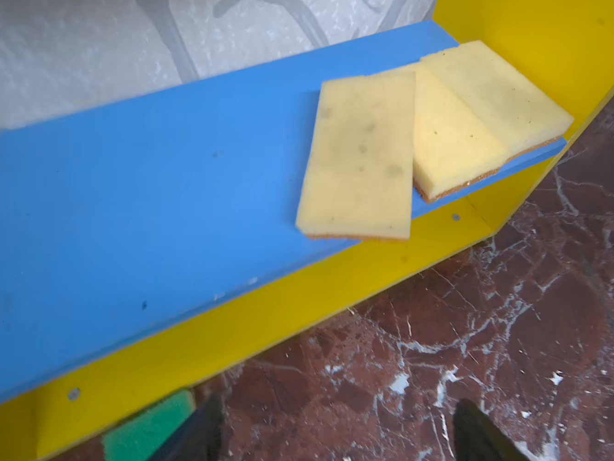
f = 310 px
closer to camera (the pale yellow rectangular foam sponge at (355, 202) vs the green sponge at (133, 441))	the pale yellow rectangular foam sponge
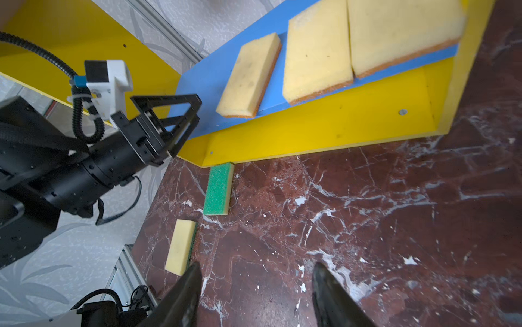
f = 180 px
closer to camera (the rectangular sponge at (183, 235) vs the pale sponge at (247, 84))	the pale sponge
